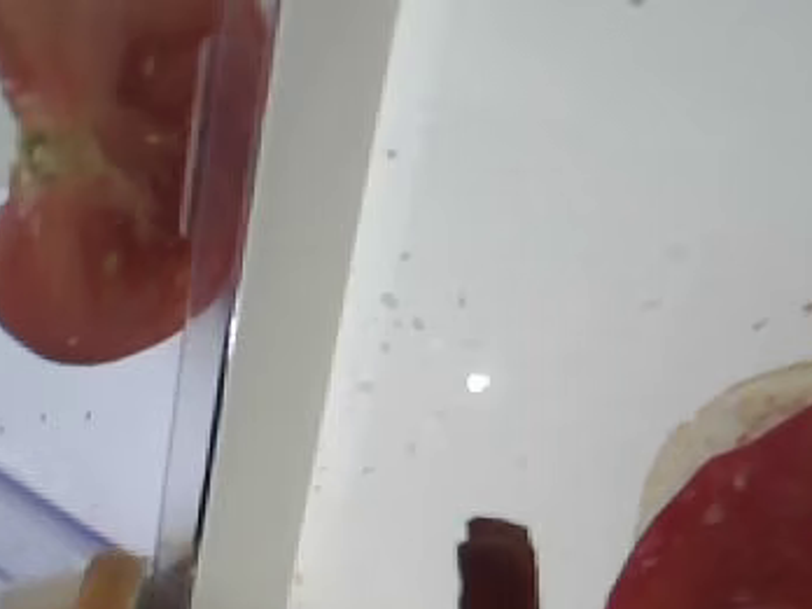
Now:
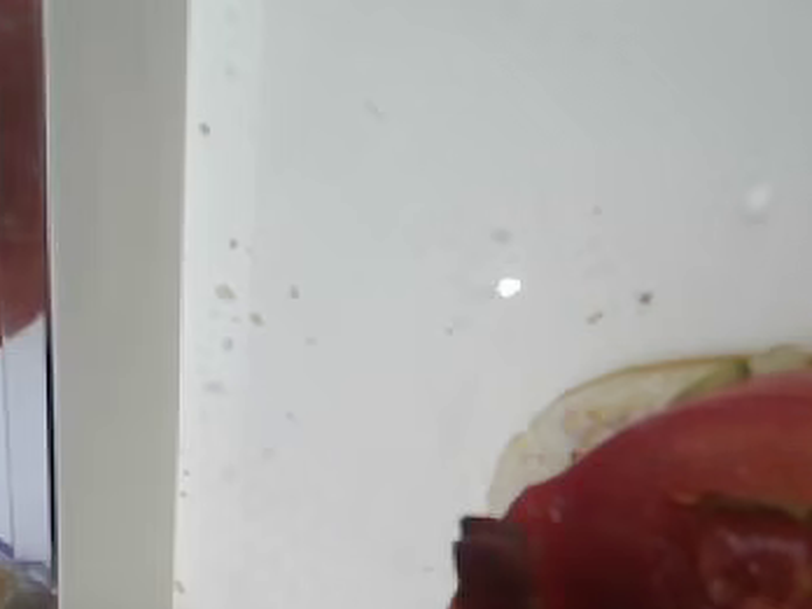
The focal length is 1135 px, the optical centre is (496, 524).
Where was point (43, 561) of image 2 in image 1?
[183, 541]
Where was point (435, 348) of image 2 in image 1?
[596, 353]
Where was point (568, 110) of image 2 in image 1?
[750, 150]
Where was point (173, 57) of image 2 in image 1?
[370, 94]
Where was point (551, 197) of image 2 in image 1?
[726, 223]
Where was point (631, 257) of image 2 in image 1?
[797, 275]
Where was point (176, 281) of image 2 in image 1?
[340, 291]
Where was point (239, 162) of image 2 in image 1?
[420, 187]
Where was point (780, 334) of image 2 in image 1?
out of view
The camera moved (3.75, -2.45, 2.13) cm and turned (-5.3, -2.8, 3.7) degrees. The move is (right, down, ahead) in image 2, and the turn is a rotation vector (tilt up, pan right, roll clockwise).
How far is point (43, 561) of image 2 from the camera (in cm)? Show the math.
In image 1: (183, 541)
Lens distortion: small
Without the rotation = (183, 541) rotated by (5.3, 2.8, -3.7) degrees = (240, 455)
Disparity in x = 240 − 43 = 197 px
Pixels from centre = 240 − 496 = -256 px
Depth = (focal length × move right − pixels from centre × move ahead) ÷ disparity = (1135 × 3.75 − (-256) × 2.13) ÷ 197 = (4256.25 − (-545.28)) ÷ 197 = 4801.53 ÷ 197 = 24.4 cm
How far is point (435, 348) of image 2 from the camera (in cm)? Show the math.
In image 1: (596, 353)
Lens distortion: small
Without the rotation = (596, 353) rotated by (5.3, 2.8, -3.7) degrees = (640, 234)
Disparity in x = 640 − 435 = 205 px
Pixels from centre = 640 − 496 = 144 px
Depth = (focal length × move right − pixels from centre × move ahead) ÷ disparity = (1135 × 3.75 − 144 × 2.13) ÷ 205 = (4256.25 − 306.72) ÷ 205 = 3949.53 ÷ 205 = 19.3 cm
